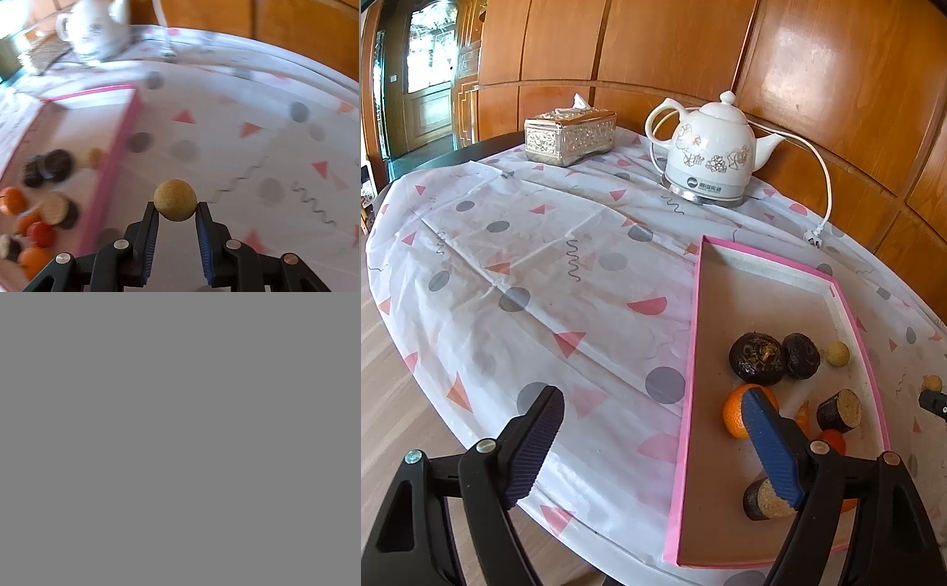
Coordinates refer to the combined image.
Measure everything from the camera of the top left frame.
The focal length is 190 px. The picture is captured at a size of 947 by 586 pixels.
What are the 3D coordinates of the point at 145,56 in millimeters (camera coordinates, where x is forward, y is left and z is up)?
(372, 69, 188)

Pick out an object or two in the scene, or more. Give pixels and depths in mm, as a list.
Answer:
- tray (121, 137): 209 mm

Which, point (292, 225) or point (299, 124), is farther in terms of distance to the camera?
point (299, 124)

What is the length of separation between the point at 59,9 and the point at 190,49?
0.668m

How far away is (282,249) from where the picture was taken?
0.453 ft

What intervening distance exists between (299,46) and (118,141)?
35.4 centimetres

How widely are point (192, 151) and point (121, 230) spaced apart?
0.112 metres

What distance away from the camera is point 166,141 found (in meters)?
0.225

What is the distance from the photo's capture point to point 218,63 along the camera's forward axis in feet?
1.031

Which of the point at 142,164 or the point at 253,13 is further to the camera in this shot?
the point at 253,13

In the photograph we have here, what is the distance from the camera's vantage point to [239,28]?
0.326 m

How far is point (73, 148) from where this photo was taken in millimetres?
234

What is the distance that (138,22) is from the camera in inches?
17.31

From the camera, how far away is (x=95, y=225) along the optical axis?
6.22 inches

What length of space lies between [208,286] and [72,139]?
24.8 cm

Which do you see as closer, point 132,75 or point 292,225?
point 292,225

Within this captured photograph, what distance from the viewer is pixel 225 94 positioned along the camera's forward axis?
10.31 inches

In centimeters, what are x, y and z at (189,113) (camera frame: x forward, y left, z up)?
(24.9, -1.3, 4.2)
